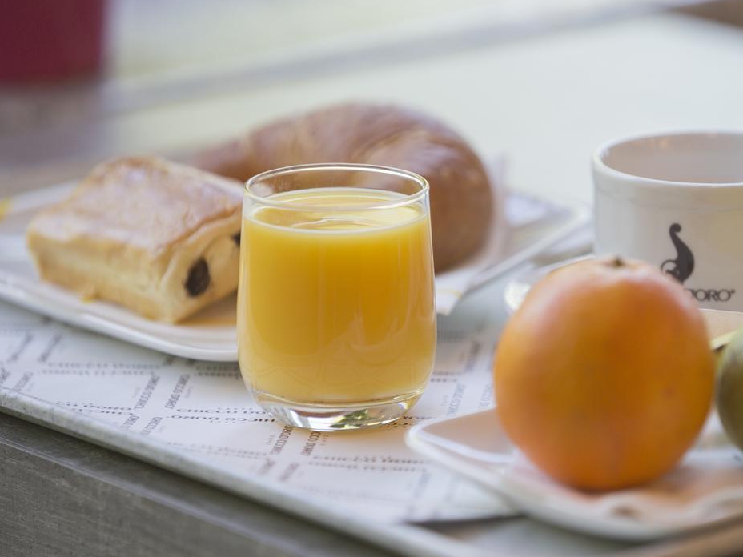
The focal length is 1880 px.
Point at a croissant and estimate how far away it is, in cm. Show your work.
Pixel: (377, 148)
Opposite edges: (198, 152), (490, 194)
Size in pixels = √((490 − 198)² + (194 − 152)²) = 295 px
Real size ≈ 13.9 cm
Depth = focal length × real size ÷ size in pixels = 1880 × 13.9 ÷ 295 = 88.6 cm
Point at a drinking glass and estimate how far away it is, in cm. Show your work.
Pixel: (336, 295)
Opposite edges: (336, 164), (336, 430)
Size in pixels = 430 − 164 = 266 px
Real size ≈ 9.3 cm
Depth = focal length × real size ÷ size in pixels = 1880 × 9.3 ÷ 266 = 65.7 cm
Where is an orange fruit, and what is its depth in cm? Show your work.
Pixel: (604, 374)
Opposite edges: (580, 487), (629, 262)
Size in pixels = √((629 − 580)² + (487 − 262)²) = 230 px
Real size ≈ 7.1 cm
Depth = focal length × real size ÷ size in pixels = 1880 × 7.1 ÷ 230 = 58.0 cm
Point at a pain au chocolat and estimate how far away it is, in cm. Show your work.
Pixel: (143, 237)
Opposite edges: (26, 237), (238, 237)
Size in pixels = 238 − 26 = 212 px
Real size ≈ 8.9 cm
Depth = focal length × real size ÷ size in pixels = 1880 × 8.9 ÷ 212 = 78.9 cm
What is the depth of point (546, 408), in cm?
57.9
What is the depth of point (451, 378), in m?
0.722
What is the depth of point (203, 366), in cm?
73.6
